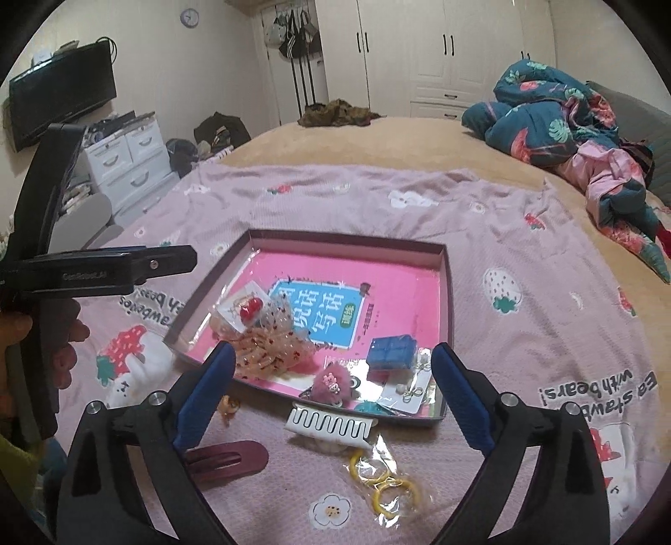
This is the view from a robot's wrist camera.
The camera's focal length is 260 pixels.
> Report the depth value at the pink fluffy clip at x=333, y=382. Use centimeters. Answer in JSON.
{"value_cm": 21.0}
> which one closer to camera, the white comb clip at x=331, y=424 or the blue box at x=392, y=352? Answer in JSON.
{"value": "white comb clip"}
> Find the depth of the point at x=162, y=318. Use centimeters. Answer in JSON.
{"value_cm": 31.9}
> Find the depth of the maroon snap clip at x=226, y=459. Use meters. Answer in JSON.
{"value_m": 0.172}
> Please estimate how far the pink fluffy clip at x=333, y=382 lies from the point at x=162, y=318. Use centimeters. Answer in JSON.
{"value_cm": 27.9}
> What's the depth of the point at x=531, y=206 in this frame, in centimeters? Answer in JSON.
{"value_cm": 43.3}
